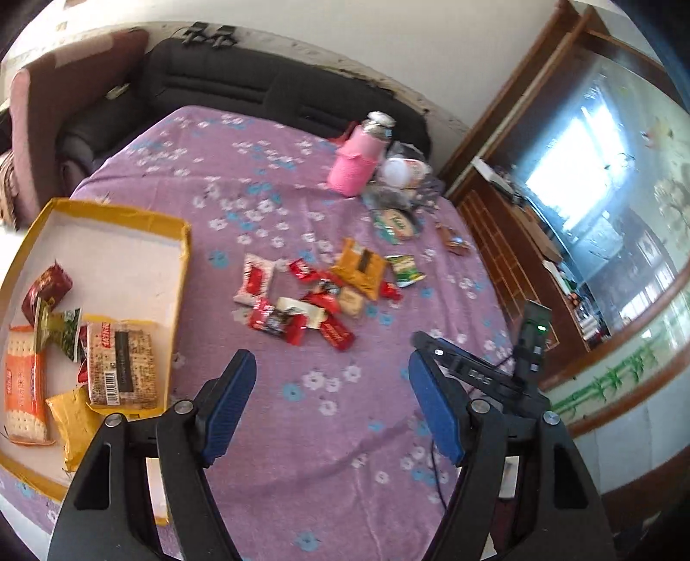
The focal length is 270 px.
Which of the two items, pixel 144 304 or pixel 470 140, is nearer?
pixel 144 304

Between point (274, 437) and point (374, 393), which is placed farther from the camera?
point (374, 393)

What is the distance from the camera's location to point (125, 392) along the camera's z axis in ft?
0.53

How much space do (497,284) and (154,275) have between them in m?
1.27

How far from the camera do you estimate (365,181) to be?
1.733 ft

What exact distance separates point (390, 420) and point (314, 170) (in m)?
0.52

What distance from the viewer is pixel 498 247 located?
109.3 centimetres

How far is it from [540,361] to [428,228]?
0.48 meters

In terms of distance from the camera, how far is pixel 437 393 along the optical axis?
83 mm

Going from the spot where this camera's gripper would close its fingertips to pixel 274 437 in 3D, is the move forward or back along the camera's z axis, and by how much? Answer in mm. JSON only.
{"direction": "forward", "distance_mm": 98}

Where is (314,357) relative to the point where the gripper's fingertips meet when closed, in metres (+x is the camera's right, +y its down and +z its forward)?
(-0.020, 0.053, 0.175)

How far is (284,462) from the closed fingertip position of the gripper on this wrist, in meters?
0.17

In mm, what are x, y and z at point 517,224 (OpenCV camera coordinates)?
(851, -269, 985)

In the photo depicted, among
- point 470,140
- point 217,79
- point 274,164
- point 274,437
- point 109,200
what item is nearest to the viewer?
point 274,437

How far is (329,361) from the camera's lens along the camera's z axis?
310 mm

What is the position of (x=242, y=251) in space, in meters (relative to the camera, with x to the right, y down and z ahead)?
(-0.122, -0.043, 0.349)

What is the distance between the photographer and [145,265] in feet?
0.87

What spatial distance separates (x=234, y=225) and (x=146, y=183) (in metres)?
0.17

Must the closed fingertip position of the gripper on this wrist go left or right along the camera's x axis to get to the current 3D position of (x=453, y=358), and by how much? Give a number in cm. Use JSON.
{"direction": "right", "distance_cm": 11.5}

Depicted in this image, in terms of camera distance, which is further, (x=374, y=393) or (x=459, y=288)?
(x=459, y=288)

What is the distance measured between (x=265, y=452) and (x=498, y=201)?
4.620 feet

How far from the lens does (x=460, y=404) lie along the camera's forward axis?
2.96 inches

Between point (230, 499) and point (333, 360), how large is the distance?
0.20 metres

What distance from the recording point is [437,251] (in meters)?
0.57

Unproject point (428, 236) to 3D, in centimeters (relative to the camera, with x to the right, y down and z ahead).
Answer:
(22.8, -11.1, 59.6)

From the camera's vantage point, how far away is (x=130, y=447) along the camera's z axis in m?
0.05

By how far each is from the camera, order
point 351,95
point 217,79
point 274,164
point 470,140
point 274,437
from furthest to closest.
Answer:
point 470,140 > point 351,95 > point 217,79 > point 274,164 > point 274,437
